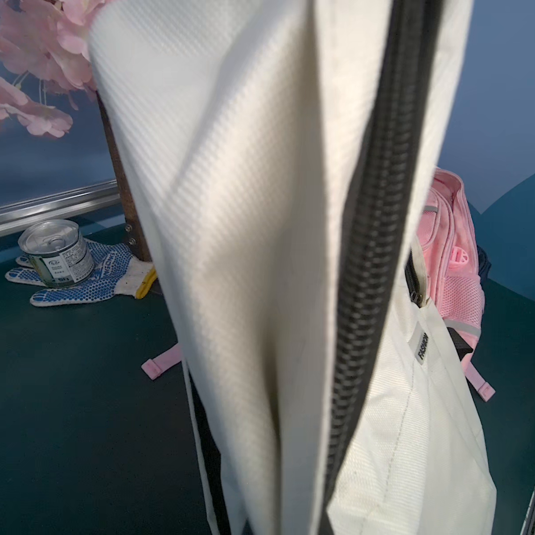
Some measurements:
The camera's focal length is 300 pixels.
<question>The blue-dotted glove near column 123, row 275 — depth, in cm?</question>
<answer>43.7 cm</answer>
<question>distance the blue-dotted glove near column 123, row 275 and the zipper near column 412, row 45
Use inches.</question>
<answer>18.4 in</answer>
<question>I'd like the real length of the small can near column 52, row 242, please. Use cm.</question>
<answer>9.4 cm</answer>
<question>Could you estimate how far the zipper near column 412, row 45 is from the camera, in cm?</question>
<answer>4.9 cm</answer>
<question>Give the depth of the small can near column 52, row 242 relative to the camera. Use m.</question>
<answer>0.405 m</answer>
